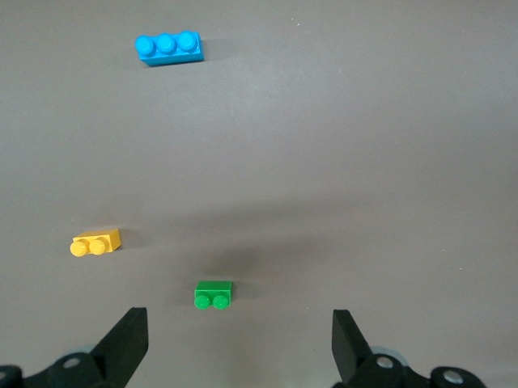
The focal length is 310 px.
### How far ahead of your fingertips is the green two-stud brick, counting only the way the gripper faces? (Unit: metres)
0.371

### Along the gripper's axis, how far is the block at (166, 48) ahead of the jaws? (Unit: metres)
0.322

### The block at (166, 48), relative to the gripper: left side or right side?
left

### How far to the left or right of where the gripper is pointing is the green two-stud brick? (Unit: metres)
0.082 to the left

